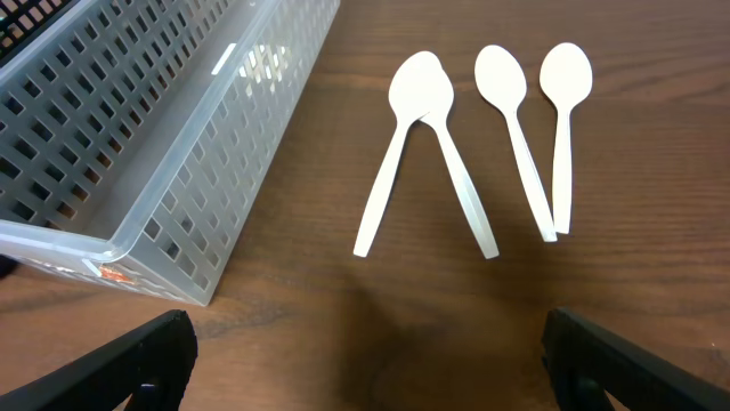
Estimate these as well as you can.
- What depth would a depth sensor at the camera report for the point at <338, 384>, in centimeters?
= 17.9
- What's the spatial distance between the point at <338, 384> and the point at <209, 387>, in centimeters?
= 6.3
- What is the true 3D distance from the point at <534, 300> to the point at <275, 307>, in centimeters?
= 13.9
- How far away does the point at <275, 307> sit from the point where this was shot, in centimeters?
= 20.1
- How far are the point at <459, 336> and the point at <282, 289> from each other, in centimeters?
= 9.8
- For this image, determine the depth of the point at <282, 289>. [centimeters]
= 20.7
